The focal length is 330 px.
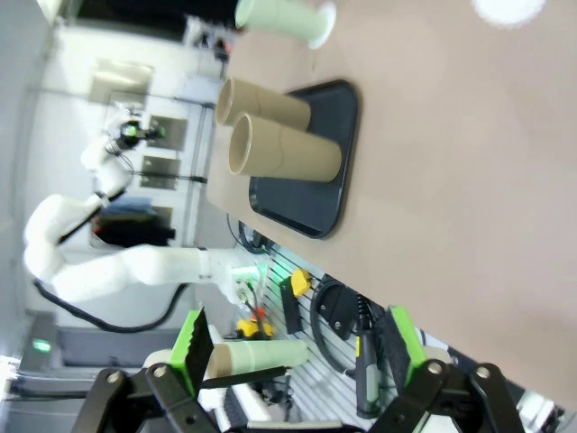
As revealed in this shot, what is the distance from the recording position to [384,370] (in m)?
0.57

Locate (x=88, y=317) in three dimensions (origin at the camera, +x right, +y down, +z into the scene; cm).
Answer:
(-59.3, 27.3, 81.1)

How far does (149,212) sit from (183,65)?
1976 mm

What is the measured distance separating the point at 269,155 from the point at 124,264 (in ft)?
2.10

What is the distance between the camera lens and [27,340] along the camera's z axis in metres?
3.10

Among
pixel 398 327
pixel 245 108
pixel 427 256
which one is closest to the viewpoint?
pixel 398 327

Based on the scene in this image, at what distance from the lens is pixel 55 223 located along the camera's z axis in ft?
2.60

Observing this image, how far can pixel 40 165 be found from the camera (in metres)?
3.17

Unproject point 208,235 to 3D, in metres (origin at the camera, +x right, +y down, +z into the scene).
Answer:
(-0.977, 0.124, 3.883)

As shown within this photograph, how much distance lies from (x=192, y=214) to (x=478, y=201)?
4221 mm

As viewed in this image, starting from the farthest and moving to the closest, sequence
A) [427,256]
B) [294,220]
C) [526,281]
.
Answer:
1. [294,220]
2. [427,256]
3. [526,281]

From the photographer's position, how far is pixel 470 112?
304mm

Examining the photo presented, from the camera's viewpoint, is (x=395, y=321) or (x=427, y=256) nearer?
(x=395, y=321)

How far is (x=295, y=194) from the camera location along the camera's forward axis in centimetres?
60.5

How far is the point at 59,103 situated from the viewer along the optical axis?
3.10 metres

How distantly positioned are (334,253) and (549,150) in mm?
341

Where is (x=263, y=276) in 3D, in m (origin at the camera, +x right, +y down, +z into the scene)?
(-0.077, 0.155, 0.986)

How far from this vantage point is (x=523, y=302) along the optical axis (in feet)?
0.81

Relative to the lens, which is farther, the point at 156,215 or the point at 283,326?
the point at 156,215

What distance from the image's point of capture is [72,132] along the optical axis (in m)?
3.29

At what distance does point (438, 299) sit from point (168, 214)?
413.4cm

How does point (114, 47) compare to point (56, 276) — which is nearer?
point (56, 276)

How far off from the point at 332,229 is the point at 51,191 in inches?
164.46
